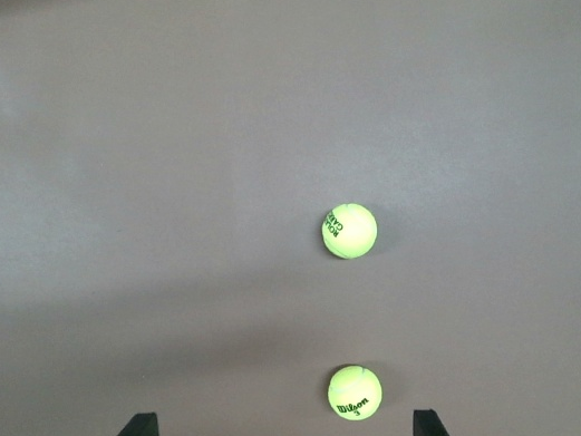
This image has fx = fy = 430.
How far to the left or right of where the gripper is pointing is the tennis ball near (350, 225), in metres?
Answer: right by 0.057m
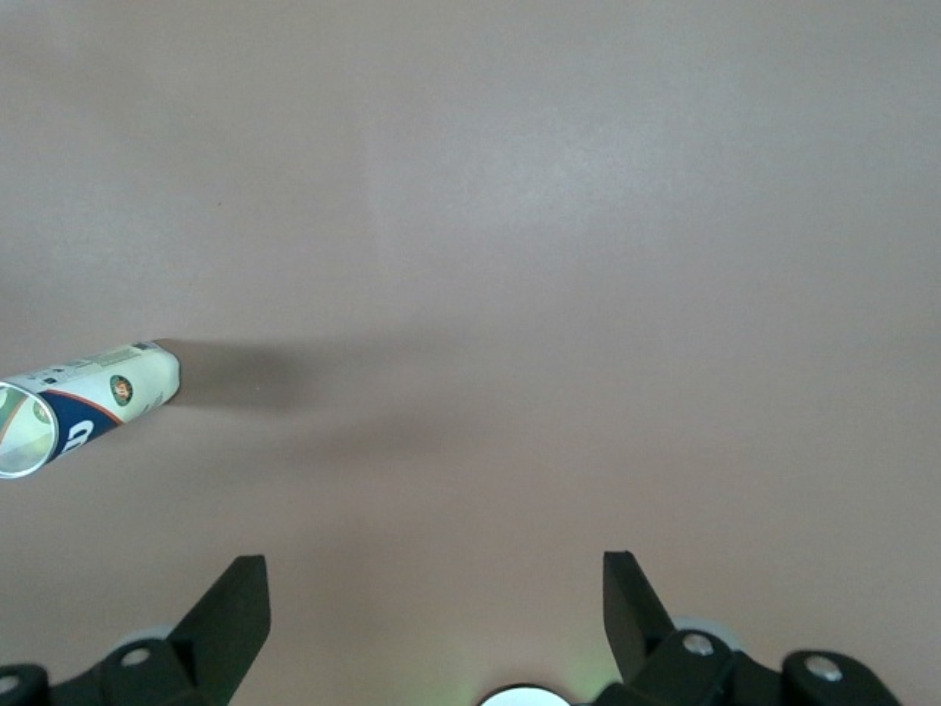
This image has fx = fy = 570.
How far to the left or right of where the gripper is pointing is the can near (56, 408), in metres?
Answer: left by 0.307m
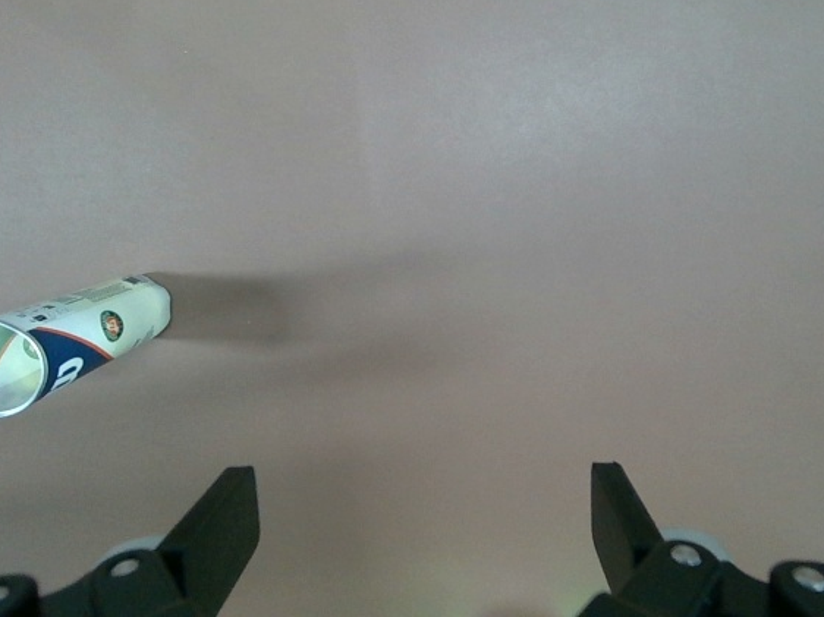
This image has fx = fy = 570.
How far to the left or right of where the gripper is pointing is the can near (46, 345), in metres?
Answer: left by 0.303m
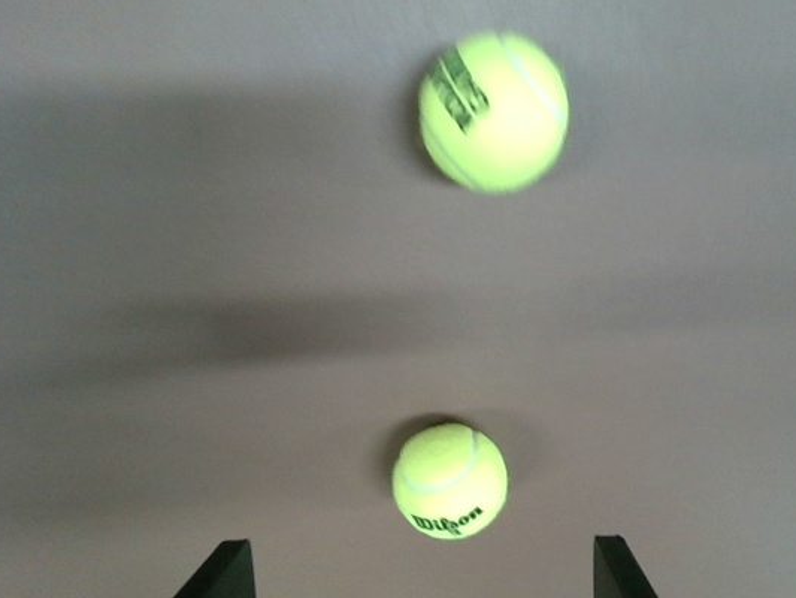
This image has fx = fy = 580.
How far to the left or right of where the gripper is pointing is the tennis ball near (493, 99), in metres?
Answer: right by 0.025m
